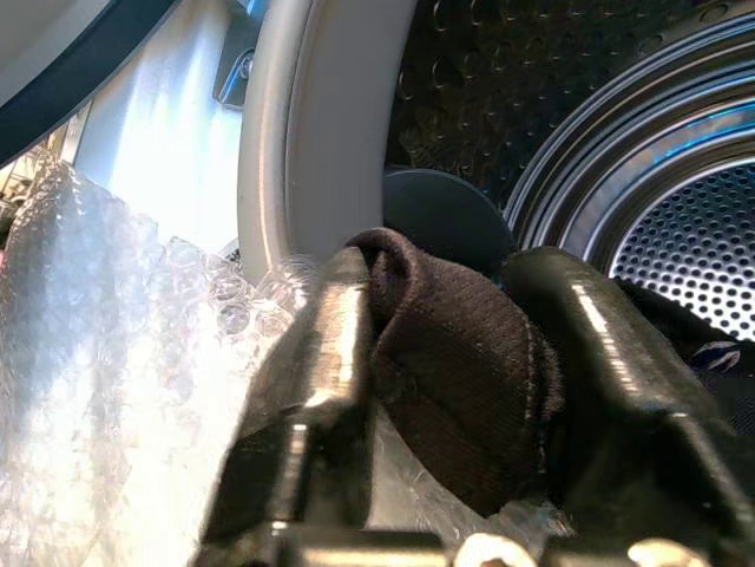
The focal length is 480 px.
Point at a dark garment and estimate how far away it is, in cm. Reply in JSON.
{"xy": [467, 378], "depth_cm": 6.8}
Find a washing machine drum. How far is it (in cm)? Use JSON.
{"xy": [598, 117], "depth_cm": 57.2}
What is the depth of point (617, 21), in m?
0.49
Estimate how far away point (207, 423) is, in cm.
11.1
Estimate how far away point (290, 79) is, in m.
0.16
